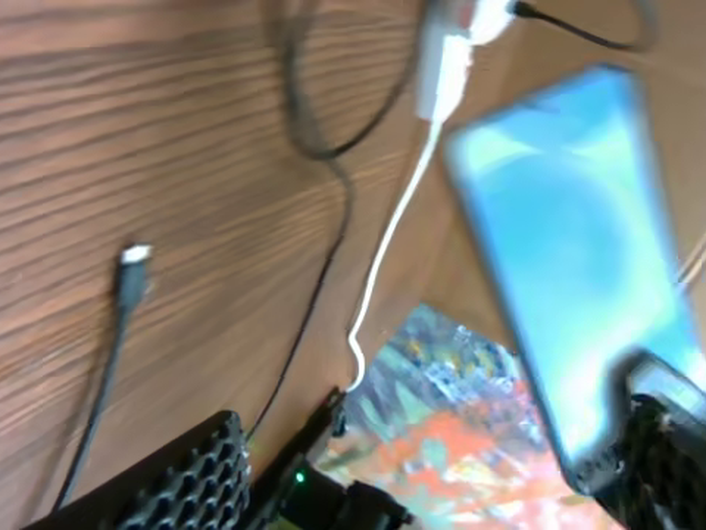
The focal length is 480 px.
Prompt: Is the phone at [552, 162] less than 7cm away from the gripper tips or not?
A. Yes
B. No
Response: B. No

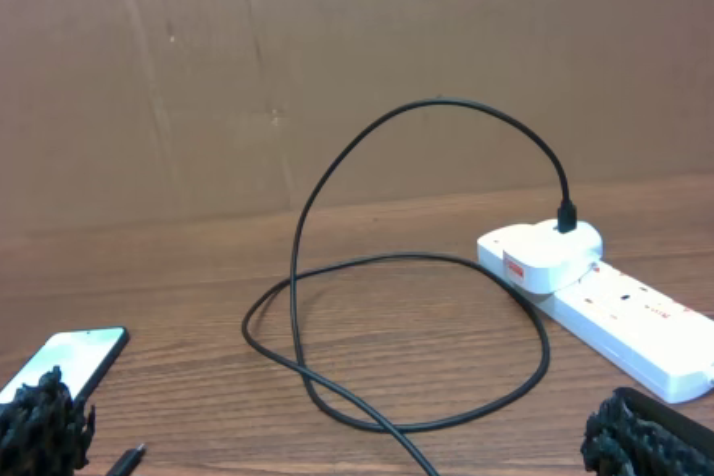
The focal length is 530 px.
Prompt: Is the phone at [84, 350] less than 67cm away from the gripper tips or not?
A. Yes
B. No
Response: A. Yes

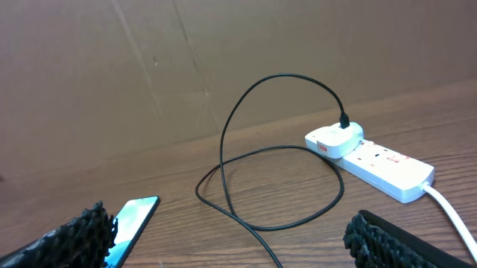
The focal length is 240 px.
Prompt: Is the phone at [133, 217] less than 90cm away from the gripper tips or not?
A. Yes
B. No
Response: A. Yes

